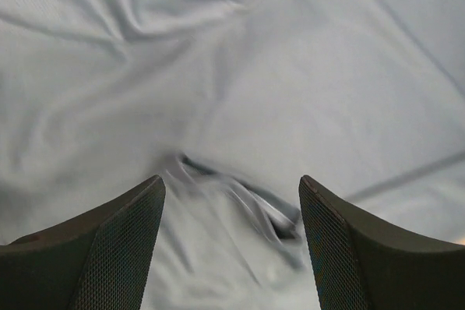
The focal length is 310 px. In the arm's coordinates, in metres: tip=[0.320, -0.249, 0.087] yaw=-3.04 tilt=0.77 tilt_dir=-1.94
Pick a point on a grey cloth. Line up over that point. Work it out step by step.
Grey cloth: at (339, 71)
Spot straight below the gripper: (191, 152)
Offset right in the image: about 0.126 m
Offset up in the image: about 0.057 m
Image right, in the arm's axes = (cos(yaw), sin(yaw)) = (cos(-3.04), sin(-3.04)) = (-0.995, -0.101)
Image up, in the arm's axes = (-sin(yaw), cos(yaw)) = (0.101, -0.995)
Move = offset right * image right + offset up * image up = 0.126 * (-0.995, -0.101) + 0.057 * (0.101, -0.995) = (-0.120, -0.069) m
Goal = tip + move = (0.320, -0.249) + (-0.120, -0.069) = (0.200, -0.318) m
Length of the move = sqrt((-0.120)^2 + (-0.069)^2) = 0.138 m
Lined up before moving (within 0.02 m)? 0.138 >= 0.02, so no
